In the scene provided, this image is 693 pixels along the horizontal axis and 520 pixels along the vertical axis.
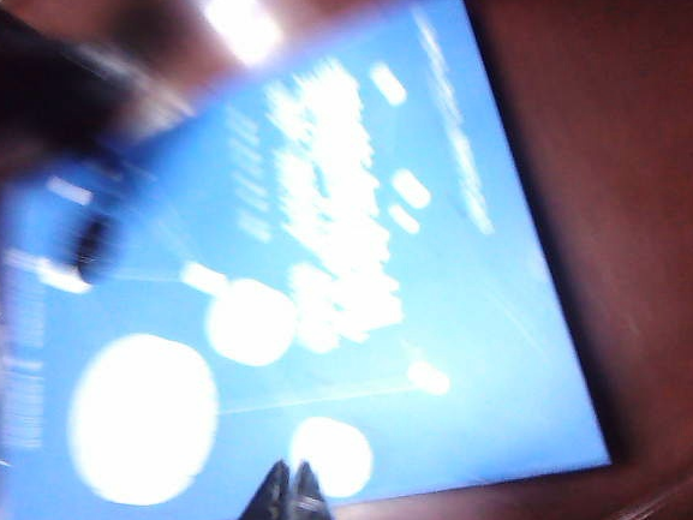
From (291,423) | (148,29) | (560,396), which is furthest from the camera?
(148,29)

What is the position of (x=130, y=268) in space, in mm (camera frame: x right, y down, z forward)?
(-99, 4, 248)

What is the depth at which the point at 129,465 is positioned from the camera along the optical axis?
220 mm

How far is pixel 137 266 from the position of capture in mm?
247

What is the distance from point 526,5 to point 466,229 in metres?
0.093

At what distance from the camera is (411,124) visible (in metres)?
0.203

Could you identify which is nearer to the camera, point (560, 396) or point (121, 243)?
point (560, 396)

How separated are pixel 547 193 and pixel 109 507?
20.6cm

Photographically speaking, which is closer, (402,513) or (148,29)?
(402,513)

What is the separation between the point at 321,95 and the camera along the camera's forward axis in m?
0.225

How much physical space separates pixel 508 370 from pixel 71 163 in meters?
0.244

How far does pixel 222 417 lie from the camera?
0.674ft

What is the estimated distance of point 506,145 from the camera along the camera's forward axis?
0.188 m

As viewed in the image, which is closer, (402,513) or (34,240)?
(402,513)

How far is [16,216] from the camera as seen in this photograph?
298 mm

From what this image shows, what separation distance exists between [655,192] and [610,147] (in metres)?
0.021

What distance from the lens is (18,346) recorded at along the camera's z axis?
0.885 ft

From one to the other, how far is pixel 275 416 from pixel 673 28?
7.41 inches

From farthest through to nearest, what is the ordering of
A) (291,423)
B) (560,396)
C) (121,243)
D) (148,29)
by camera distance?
(148,29), (121,243), (291,423), (560,396)

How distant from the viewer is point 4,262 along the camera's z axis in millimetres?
293

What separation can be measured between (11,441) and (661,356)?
0.272 metres

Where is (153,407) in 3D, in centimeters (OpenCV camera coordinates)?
(-7.9, 6.0, 22.2)

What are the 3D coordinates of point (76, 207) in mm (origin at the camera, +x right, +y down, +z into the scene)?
(-138, -27, 277)
